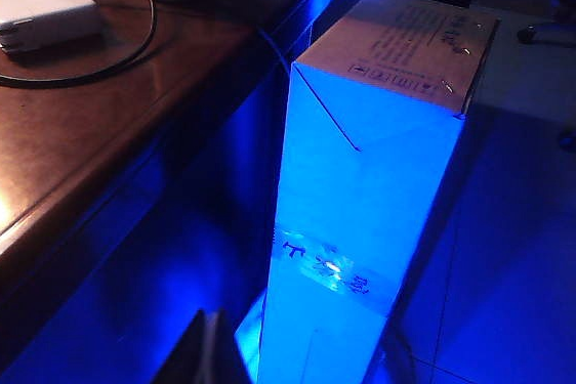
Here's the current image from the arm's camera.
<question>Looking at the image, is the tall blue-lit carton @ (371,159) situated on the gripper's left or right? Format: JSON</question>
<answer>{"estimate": "right"}</answer>
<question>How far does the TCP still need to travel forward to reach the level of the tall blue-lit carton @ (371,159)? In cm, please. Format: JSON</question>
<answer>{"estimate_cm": 20.8}</answer>
